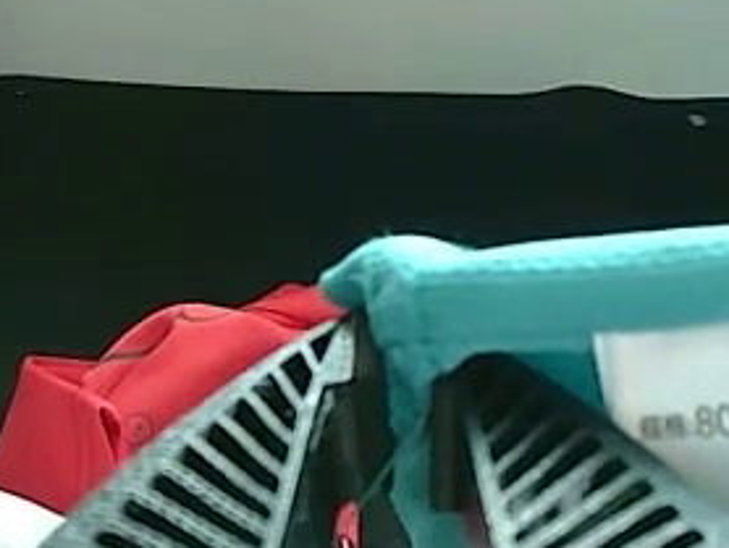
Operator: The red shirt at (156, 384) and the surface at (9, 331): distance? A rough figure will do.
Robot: Looks like 290 mm.
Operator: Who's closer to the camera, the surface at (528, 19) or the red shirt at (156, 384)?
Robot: The nearer one is the red shirt at (156, 384).
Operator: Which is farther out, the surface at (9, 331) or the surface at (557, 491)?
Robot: It's the surface at (9, 331).
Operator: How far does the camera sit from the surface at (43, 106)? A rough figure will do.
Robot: Estimated at 1046 mm.
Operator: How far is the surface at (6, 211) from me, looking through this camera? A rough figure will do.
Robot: I'd estimate 926 mm.
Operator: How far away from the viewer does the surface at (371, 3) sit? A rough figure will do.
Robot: I'd estimate 1006 mm.
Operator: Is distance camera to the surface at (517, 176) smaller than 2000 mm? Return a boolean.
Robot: true
